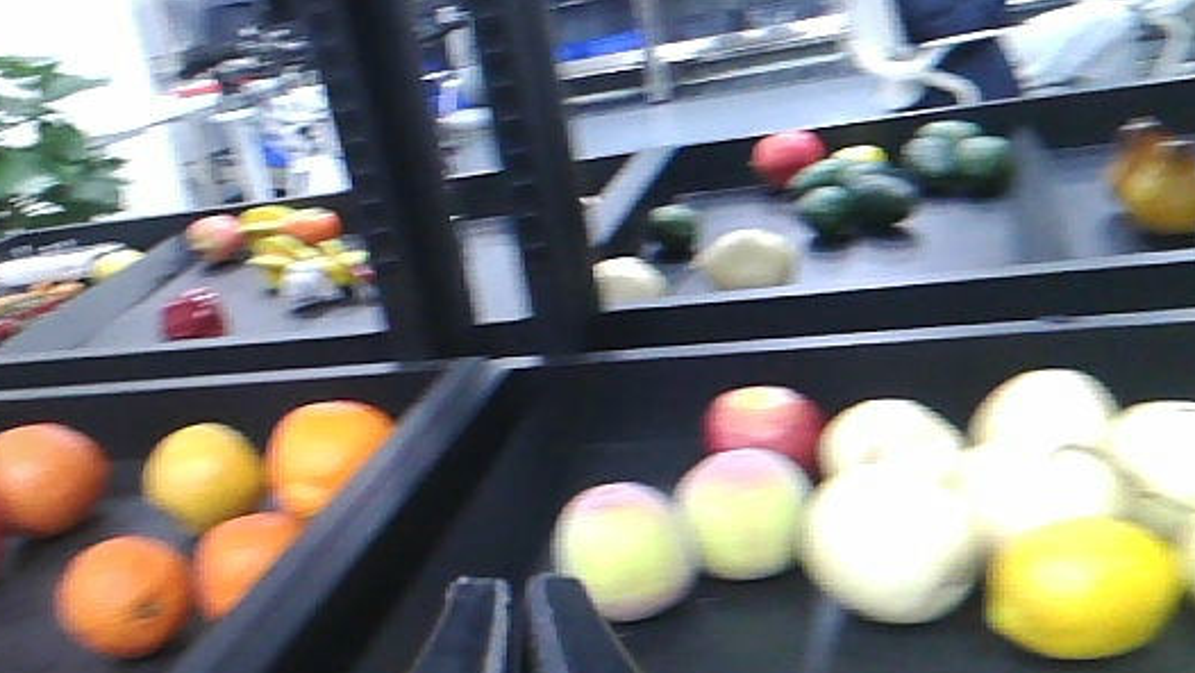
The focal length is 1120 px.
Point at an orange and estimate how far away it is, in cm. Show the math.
Position in the image: (121, 596)
Opposite edges: (55, 596), (189, 596)
Apparent size = 189 - 55 = 134 px
Real size ≈ 8.1 cm
Distance from the camera = focal length * real size / apparent size = 1120 * 8.1 / 134 = 67.7 cm
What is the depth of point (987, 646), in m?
0.570
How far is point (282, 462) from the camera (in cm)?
79.8
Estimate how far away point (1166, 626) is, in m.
0.558
